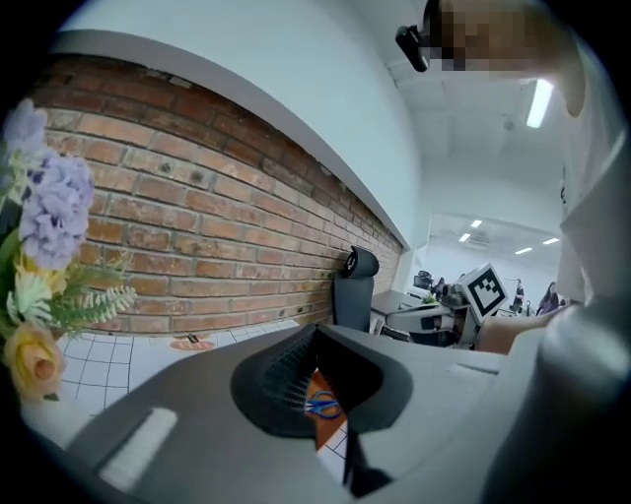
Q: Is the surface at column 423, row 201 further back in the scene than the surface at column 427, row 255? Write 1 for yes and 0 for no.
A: 0
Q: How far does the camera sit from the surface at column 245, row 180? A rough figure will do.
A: That's 0.40 m.
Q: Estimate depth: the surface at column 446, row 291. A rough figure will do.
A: That's 0.20 m.
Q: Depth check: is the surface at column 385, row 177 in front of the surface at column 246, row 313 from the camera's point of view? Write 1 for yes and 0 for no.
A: 0
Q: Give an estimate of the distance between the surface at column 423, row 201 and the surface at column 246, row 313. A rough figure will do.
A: I'd say 2.71 m.
